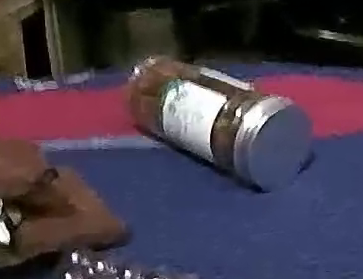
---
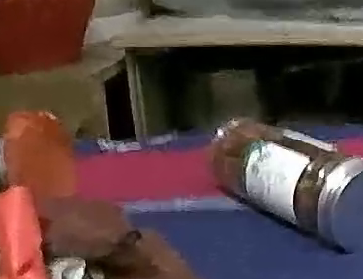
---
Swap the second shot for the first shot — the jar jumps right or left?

left

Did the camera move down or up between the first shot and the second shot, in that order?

up

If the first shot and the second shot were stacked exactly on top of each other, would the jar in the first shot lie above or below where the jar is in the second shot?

above

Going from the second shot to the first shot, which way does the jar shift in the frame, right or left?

left

